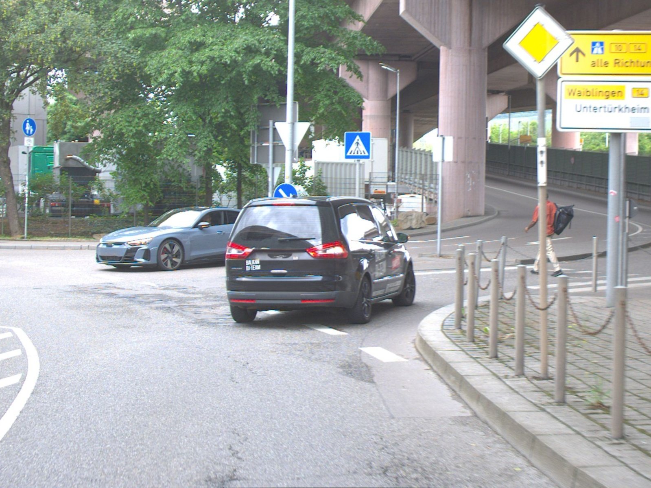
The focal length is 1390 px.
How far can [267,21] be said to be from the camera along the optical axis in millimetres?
47535

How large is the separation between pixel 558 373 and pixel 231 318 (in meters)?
9.21

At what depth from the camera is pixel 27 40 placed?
43675mm

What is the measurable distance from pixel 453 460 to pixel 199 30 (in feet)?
128

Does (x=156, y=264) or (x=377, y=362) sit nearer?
(x=377, y=362)

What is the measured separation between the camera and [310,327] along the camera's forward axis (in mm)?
18532

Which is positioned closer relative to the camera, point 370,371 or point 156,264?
point 370,371

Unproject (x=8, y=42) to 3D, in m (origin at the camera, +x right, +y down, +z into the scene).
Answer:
(-11.96, -7.58, 52.60)

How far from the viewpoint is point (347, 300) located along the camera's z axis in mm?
17677

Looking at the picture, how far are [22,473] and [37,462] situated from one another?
16.4 inches

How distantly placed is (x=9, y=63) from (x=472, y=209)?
21.3 meters

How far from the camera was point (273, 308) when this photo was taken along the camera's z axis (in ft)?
59.2

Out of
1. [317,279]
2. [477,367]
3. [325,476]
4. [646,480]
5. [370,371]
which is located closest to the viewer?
[646,480]

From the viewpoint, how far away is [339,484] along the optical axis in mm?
8094

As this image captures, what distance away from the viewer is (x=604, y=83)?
18.3 m

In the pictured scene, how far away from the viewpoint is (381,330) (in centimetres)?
1805

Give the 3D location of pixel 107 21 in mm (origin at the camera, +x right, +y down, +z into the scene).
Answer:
(-7195, -7294, 46041)

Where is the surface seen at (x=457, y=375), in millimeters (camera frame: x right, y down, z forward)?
(1172, 1161, 12355)

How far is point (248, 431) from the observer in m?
10.0

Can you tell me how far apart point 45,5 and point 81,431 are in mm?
36973

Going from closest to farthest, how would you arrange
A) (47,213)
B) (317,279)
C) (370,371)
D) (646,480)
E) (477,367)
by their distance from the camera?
(646,480)
(477,367)
(370,371)
(317,279)
(47,213)

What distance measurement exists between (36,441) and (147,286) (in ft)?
54.8

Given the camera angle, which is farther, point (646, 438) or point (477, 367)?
point (477, 367)
